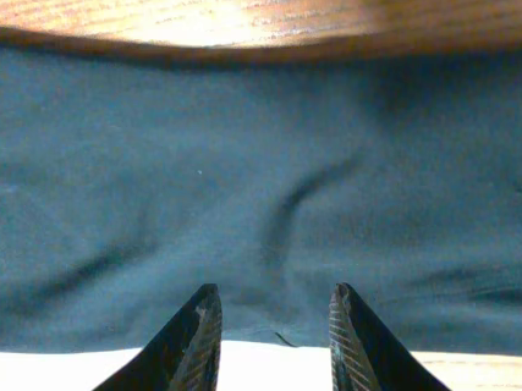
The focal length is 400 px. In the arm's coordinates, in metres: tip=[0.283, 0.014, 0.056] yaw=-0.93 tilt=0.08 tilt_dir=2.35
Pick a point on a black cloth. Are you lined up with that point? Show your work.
Black cloth: at (444, 181)
Spot straight below the gripper: (291, 182)
Offset right in the picture ~ 0.058 m
Offset up in the picture ~ 0.004 m
Picture right, in the arm's axes = (cos(yaw), sin(yaw)) = (cos(-0.93), sin(-0.93)) = (0.598, -0.802)
Picture up, in the arm's axes = (-sin(yaw), cos(yaw)) = (0.802, 0.598)
Move = offset right * picture right + offset up * picture up = 0.058 * (0.598, -0.802) + 0.004 * (0.802, 0.598) = (0.038, -0.044) m
New position = tip + move = (0.283, 0.014) + (0.038, -0.044) = (0.321, -0.030) m
Length of the move = sqrt(0.038**2 + (-0.044)**2) = 0.058 m
Lined up (within 0.02 m)? 0.058 >= 0.02, so no
